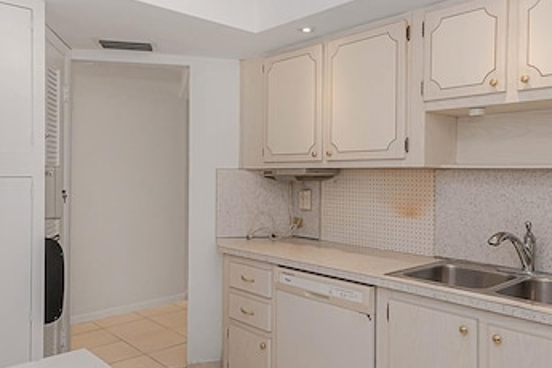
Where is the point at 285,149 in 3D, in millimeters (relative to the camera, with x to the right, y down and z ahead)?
(66, -227, 2969)

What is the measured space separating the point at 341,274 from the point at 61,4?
1952 mm

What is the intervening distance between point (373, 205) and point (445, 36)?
44.7 inches

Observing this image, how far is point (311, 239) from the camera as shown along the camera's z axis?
3.24 m

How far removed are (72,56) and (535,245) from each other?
3.03 metres

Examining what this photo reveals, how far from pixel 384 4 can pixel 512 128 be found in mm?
891

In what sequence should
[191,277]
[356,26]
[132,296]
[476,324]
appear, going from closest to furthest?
[476,324] → [356,26] → [191,277] → [132,296]

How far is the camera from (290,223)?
11.2 feet

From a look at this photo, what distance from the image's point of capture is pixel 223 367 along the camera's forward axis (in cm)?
298

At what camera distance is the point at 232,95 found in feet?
10.9

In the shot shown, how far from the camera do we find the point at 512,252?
2.21 meters

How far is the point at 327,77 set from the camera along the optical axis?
106 inches

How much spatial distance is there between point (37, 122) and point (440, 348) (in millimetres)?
2136

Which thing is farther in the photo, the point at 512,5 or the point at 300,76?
the point at 300,76

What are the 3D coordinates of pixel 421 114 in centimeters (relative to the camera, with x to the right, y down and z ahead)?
(73, -35, 222)

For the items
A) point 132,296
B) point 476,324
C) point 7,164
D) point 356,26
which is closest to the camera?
point 476,324

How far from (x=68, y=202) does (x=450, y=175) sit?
2.51m

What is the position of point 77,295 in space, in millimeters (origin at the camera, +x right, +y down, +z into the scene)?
(-1871, 1052, 4233)

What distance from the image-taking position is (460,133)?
7.92ft

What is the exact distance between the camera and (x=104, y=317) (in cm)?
439

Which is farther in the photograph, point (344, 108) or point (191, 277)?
point (191, 277)

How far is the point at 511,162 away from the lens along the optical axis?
221 centimetres

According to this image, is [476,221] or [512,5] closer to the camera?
[512,5]
